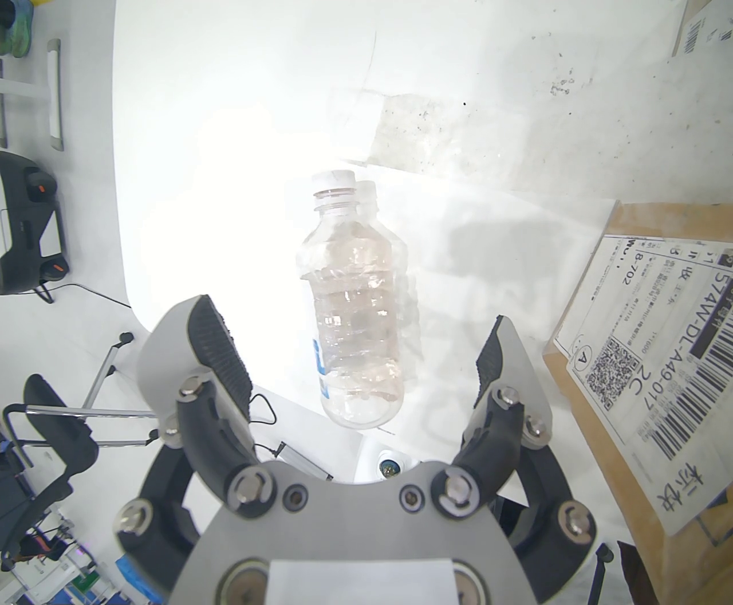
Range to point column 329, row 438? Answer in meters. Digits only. 1.151
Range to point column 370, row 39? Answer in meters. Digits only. 0.173
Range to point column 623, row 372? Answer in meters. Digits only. 0.109
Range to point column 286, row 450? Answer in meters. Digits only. 1.239
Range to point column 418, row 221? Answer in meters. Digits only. 0.200
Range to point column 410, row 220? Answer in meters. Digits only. 0.201
